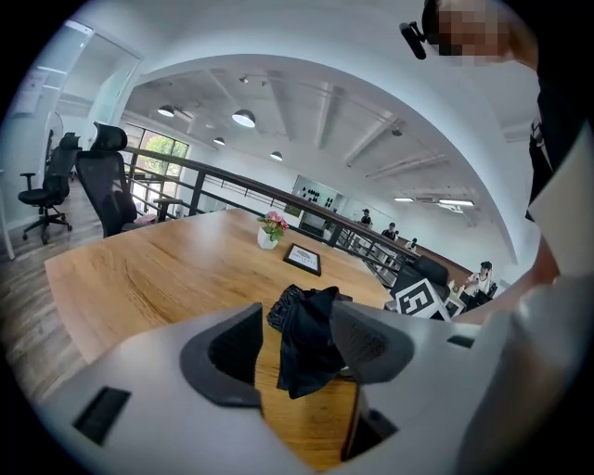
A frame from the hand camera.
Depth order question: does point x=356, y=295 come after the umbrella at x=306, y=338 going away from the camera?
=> Yes.
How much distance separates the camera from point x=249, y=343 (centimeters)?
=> 7.3 cm.
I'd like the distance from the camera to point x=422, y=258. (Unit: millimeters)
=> 1002 mm.
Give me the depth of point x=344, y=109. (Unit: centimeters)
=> 267.4 cm.
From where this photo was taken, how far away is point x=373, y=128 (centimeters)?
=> 284.2 cm.
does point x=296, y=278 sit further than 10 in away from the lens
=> Yes.
